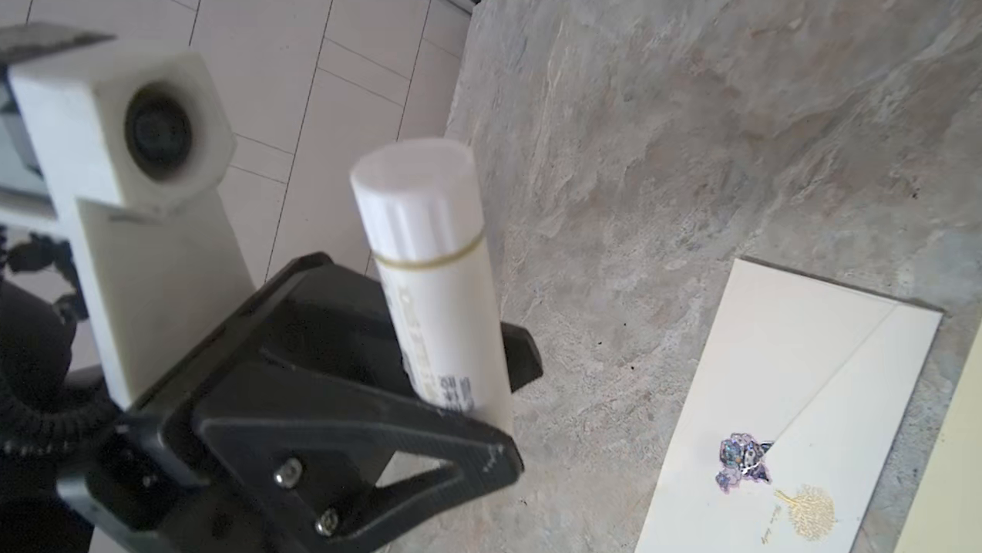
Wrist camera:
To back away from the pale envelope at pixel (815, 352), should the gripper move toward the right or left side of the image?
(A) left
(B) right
A
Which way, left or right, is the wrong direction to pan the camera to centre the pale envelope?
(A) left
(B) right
A
